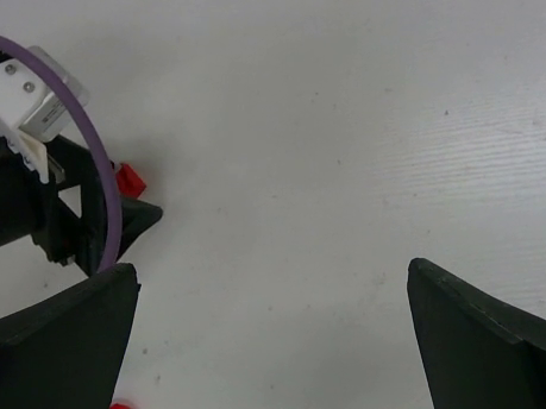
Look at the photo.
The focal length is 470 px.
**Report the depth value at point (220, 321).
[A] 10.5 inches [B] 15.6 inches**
[B] 15.6 inches

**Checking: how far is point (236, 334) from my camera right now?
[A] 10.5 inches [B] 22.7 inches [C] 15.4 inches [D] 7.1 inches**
[C] 15.4 inches

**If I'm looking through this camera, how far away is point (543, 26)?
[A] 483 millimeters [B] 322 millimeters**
[B] 322 millimeters

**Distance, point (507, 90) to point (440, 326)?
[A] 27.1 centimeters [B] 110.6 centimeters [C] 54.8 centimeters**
[A] 27.1 centimeters

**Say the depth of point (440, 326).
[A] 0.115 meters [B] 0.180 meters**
[A] 0.115 meters

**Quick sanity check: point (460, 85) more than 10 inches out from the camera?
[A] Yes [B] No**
[A] Yes

